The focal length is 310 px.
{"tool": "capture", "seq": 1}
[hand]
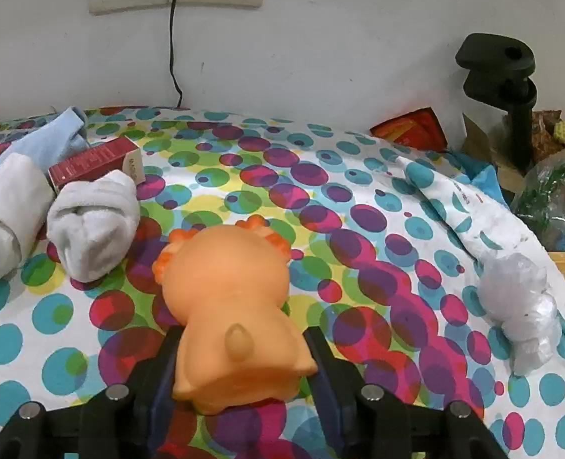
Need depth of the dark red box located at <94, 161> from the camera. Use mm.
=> I'd estimate 167 millimetres.
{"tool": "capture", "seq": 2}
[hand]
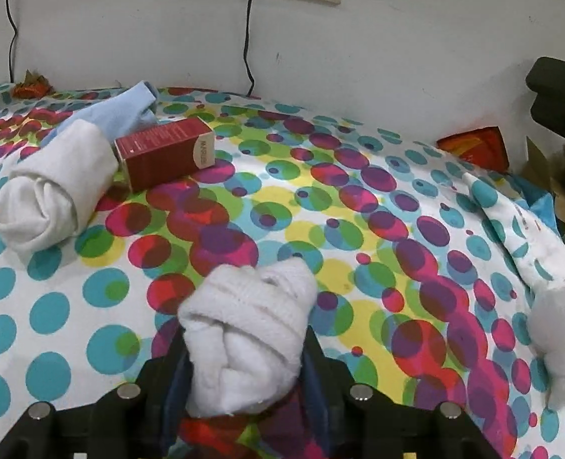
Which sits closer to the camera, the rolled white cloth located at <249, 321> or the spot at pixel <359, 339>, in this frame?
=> I'd say the rolled white cloth located at <249, 321>.
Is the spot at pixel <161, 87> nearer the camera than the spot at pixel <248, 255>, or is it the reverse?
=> That's the spot at pixel <248, 255>.
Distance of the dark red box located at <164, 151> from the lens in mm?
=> 176 millimetres from the camera.
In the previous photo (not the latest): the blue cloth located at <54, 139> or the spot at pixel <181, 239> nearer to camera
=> That would be the spot at pixel <181, 239>.
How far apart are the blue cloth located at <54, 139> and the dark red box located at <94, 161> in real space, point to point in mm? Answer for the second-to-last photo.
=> approx 40 millimetres
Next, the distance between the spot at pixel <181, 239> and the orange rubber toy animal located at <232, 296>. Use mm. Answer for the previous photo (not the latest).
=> About 46 millimetres, straight-line.
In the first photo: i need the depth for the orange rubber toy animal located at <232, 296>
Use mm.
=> The depth is 102 millimetres.
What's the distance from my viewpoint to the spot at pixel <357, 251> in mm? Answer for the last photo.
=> I'd estimate 174 millimetres.
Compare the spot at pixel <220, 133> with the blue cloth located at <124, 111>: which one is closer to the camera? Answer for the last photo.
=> I'd say the blue cloth located at <124, 111>.
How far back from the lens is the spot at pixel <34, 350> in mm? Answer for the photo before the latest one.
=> 103 millimetres.
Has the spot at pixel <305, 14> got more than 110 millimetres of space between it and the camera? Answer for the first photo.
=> Yes
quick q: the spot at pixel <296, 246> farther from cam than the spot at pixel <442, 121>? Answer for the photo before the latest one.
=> No
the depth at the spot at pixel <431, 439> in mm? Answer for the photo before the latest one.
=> Close to 62 millimetres.
